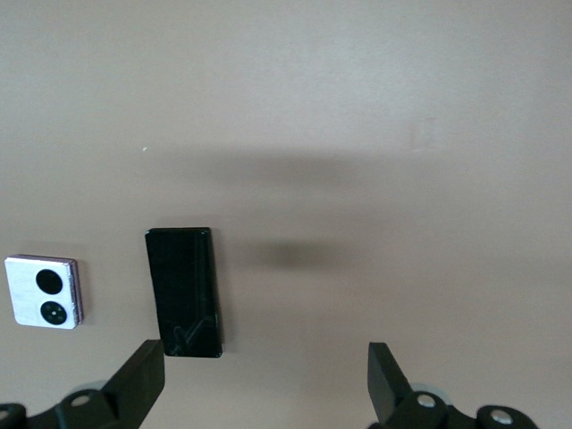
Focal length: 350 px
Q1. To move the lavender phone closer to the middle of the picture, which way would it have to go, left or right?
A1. right

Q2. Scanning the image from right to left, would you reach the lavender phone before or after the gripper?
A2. after

